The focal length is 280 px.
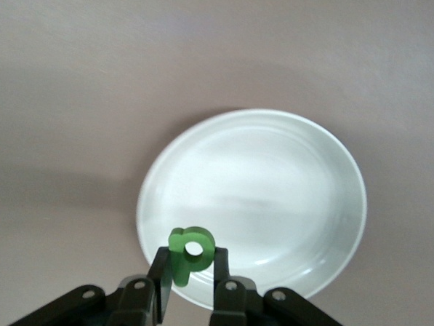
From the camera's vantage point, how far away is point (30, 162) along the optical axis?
0.243 meters

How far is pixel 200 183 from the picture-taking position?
25.1 centimetres

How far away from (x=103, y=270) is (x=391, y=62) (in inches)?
12.83

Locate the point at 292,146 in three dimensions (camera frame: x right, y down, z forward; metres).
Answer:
(0.064, -0.014, 0.240)

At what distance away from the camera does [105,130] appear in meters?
0.238

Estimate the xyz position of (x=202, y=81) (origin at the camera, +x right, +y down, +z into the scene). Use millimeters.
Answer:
(-11, -66, 230)

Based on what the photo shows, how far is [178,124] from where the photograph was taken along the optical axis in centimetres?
23.9

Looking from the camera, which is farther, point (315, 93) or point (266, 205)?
point (266, 205)

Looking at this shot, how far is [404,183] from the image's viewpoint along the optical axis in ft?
0.877

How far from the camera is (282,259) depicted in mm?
279

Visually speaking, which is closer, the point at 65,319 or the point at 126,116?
the point at 65,319

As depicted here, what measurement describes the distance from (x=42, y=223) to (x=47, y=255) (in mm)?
36

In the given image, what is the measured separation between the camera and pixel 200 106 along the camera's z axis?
0.773 ft

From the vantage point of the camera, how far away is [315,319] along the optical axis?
0.319 ft

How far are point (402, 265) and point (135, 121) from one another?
12.01 inches

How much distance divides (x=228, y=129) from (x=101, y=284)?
20.7cm
